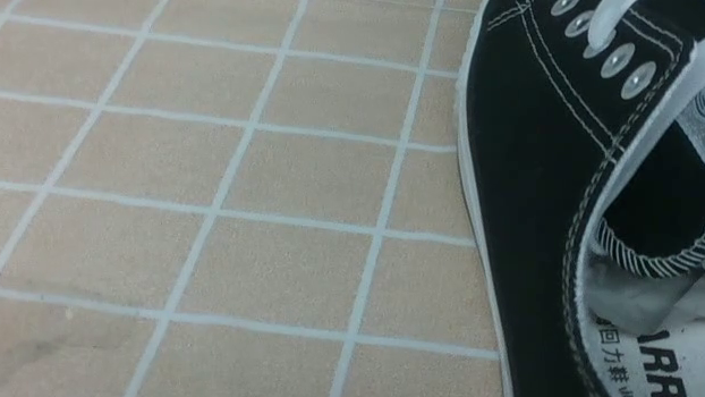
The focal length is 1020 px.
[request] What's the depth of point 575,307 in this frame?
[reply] Approximately 0.196 m.
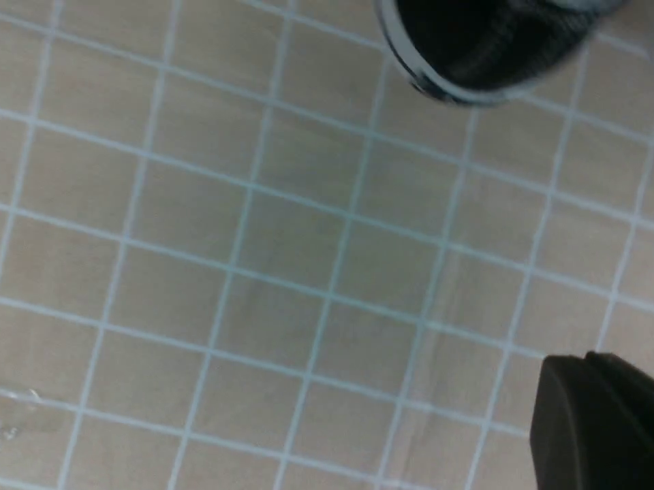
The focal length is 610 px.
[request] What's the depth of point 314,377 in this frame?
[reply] Approximately 0.307 m.
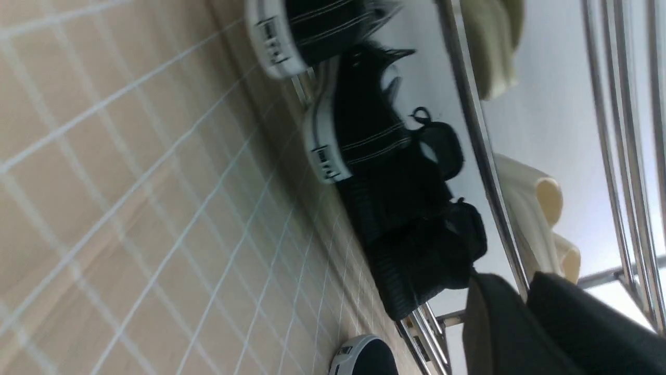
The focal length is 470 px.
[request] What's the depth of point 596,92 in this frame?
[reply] Approximately 0.703 m.
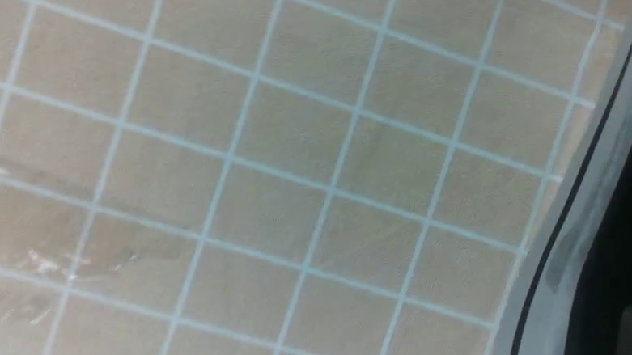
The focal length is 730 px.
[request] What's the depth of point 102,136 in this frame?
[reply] Approximately 0.342 m.
